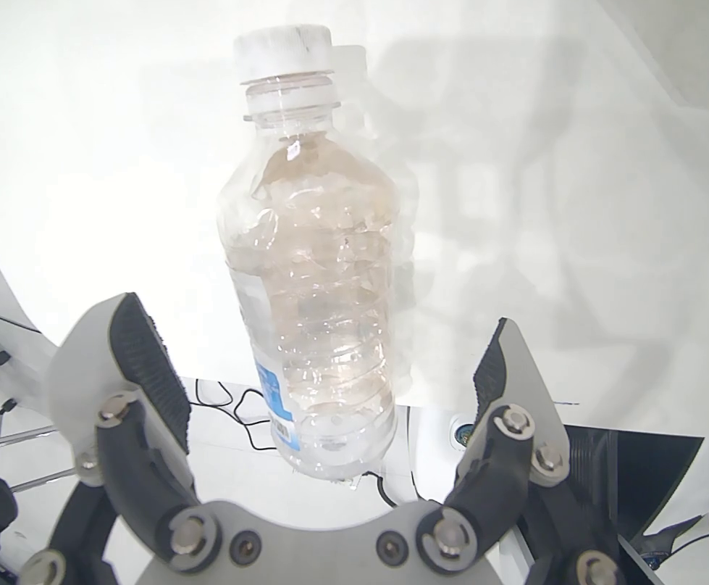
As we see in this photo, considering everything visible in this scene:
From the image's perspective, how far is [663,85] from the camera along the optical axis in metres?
0.123

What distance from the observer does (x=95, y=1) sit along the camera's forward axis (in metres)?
0.128

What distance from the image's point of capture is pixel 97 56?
13.9 centimetres

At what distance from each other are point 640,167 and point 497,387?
108 millimetres

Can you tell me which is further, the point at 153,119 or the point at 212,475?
the point at 212,475

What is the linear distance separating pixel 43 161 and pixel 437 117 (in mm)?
203

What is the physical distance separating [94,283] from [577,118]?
0.269m

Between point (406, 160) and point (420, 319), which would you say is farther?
point (420, 319)

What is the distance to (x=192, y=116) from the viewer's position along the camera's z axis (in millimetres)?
148

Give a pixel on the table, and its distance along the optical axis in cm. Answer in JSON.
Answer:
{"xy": [53, 98], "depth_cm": 15.0}

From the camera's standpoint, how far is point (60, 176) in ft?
0.563

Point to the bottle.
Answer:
(313, 267)

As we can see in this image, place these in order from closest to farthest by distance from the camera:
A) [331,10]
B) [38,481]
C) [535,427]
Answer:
[535,427] < [331,10] < [38,481]

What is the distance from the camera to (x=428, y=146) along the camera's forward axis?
0.144 metres

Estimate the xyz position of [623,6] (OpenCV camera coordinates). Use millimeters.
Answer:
(89, -94, 113)

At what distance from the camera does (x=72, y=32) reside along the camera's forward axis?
0.134 metres

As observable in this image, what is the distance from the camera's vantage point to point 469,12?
0.120 metres

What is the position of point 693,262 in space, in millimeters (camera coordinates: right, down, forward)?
(147, -13, 153)

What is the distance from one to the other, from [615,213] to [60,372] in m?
0.203
